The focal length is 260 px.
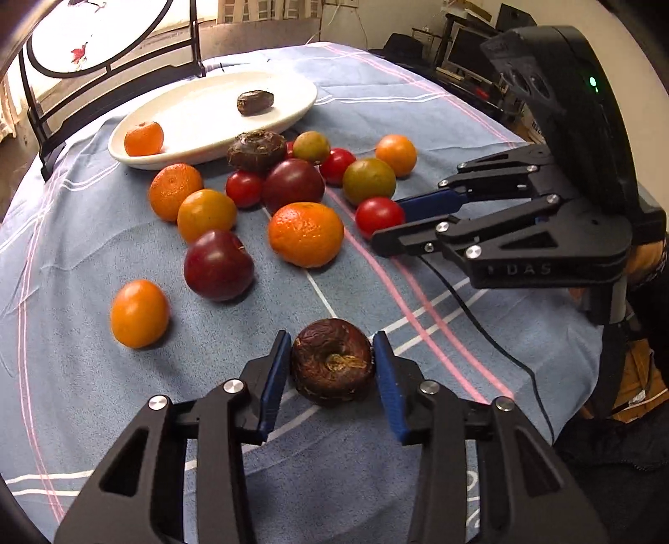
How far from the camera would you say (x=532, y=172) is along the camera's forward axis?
10.5 centimetres

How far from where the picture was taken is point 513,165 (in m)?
0.12

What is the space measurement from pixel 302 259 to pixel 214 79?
0.36m

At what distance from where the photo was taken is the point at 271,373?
8.7 cm

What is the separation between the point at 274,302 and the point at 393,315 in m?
0.07

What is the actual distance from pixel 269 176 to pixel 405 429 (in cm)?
15.3

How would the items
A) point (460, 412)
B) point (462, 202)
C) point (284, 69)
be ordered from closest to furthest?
point (460, 412) → point (462, 202) → point (284, 69)

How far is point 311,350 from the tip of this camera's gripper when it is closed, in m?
0.02

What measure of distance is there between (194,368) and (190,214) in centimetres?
8.7

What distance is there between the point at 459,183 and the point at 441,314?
0.277 ft

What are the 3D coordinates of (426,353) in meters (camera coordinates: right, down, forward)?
(0.053, 0.043, 0.130)

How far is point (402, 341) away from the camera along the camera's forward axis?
0.13 metres

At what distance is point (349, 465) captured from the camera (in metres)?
0.09

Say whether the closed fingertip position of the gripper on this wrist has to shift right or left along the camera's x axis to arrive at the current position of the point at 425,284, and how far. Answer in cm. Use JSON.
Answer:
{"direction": "right", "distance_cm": 5.9}

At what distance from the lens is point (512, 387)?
0.11 meters

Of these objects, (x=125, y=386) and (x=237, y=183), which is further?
(x=237, y=183)

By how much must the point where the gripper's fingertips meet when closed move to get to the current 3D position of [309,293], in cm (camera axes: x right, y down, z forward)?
(-1.2, -2.4, 1.5)

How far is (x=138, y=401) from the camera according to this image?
9.8 centimetres

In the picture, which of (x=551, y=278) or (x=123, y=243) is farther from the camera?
(x=123, y=243)

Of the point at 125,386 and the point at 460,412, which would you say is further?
the point at 125,386

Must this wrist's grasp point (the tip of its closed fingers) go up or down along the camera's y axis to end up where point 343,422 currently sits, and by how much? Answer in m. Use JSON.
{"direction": "down", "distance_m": 0.035}

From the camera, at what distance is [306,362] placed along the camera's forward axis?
10.7cm

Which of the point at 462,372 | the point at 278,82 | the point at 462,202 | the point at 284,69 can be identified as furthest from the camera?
the point at 284,69

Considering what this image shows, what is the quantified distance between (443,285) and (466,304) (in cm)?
2.0

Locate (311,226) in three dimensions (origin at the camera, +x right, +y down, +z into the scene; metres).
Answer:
(-0.010, -0.026, 0.133)

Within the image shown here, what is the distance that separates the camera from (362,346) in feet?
0.37

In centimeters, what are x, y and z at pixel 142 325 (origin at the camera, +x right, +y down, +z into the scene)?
(-9.5, 2.6, 10.3)
